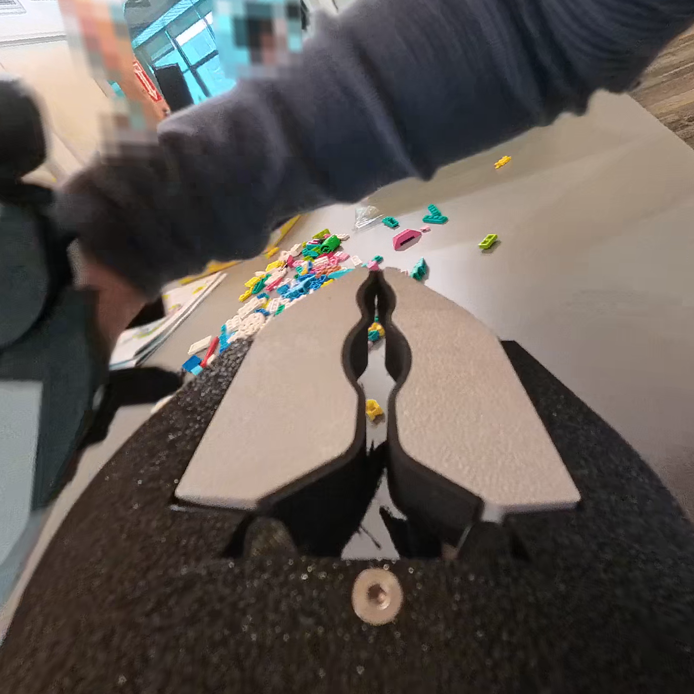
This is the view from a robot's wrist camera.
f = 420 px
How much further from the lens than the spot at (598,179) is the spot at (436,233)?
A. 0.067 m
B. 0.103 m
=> A.
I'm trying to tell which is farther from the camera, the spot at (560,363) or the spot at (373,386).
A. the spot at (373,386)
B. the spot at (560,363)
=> A.
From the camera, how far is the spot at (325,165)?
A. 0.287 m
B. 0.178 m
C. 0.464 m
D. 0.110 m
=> B.
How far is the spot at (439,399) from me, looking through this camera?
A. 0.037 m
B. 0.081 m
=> B.
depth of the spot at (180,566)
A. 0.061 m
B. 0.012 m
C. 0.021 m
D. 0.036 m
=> A.
